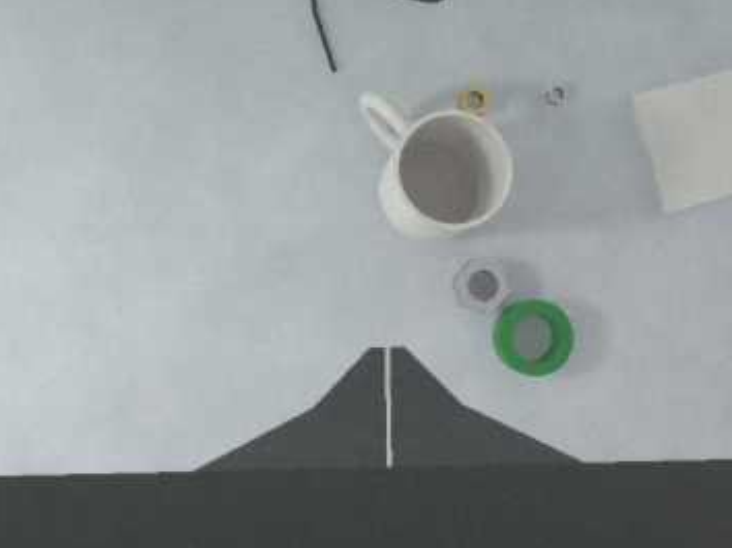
* **depth to the tile at pixel column 702, row 139:** 548 millimetres.
* **viewer distance to the mug at pixel column 439, row 168:** 535 millimetres.
* **measured depth of the spot at column 627, row 156:** 551 millimetres.
* **depth to the nut at pixel column 495, row 278:** 525 millimetres.
* **the spot at column 269, row 56 depth value:** 533 millimetres.
* **d(the tile at pixel column 702, row 139, the nut at pixel column 495, row 278):** 179 millimetres.
* **lens-to-spot at column 600, row 23 distance:** 554 millimetres.
* **closer to camera (the spot at column 414, row 63 vs the spot at column 383, row 112):** The spot at column 383, row 112.
